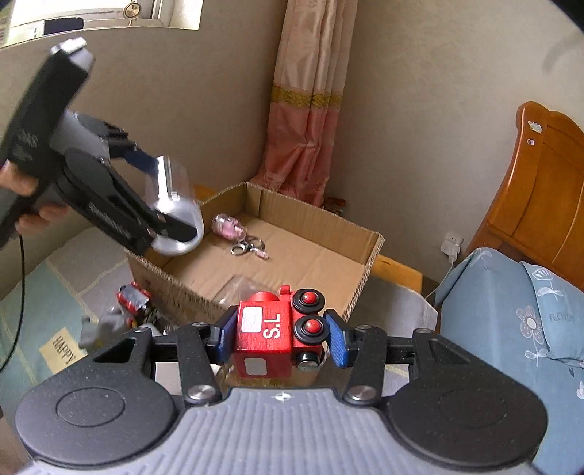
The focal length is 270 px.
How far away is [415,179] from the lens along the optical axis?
1.035m

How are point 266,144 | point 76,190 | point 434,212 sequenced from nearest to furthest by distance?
point 76,190, point 266,144, point 434,212

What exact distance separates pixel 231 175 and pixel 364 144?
58.1cm

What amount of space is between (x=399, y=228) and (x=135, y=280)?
1149 millimetres

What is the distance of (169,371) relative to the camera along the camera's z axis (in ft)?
0.830

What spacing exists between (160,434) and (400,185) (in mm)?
1213

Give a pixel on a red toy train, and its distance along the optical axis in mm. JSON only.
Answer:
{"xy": [277, 336], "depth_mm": 116}

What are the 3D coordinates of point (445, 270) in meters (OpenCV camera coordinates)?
(0.790, 0.092, 1.162)

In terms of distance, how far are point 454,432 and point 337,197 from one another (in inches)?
50.08

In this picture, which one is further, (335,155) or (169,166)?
(335,155)

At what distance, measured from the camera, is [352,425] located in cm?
4.6

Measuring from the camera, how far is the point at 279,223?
1.536ft

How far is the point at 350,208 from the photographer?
1.255 metres

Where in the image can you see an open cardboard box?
(368, 253)

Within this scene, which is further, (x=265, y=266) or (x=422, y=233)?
(x=422, y=233)

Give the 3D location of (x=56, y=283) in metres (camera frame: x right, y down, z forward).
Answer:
(-0.347, 0.049, 0.302)

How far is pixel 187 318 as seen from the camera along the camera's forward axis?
0.928ft

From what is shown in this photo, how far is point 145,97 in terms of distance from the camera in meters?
0.449

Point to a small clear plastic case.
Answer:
(234, 288)

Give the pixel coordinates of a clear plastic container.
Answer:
(175, 212)

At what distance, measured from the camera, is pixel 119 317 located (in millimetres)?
237
